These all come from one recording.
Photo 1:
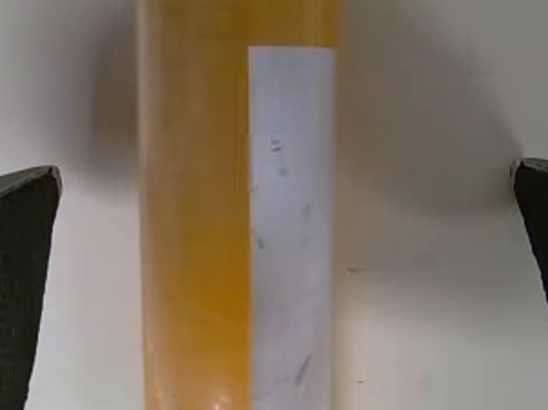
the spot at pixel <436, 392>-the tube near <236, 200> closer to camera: the tube near <236, 200>
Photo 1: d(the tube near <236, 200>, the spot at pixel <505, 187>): 4.6 cm
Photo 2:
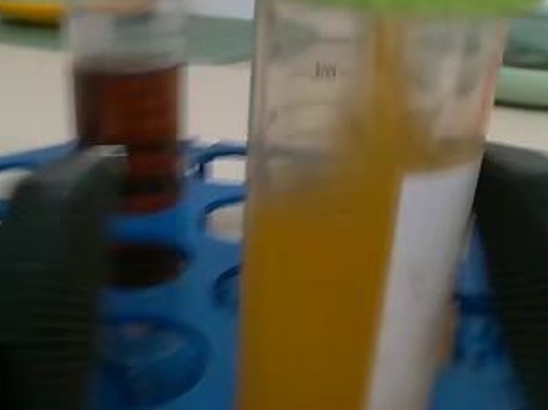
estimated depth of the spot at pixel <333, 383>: 10.0 cm
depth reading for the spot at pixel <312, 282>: 9.4 cm
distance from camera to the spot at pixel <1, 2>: 65.1 cm
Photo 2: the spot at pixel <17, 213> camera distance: 8.3 cm
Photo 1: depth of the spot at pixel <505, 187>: 11.5 cm
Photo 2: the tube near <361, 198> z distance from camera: 8.7 cm
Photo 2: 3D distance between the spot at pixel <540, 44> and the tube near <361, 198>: 40.7 cm
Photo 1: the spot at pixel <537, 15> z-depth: 11.1 cm
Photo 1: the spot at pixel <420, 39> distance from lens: 11.2 cm
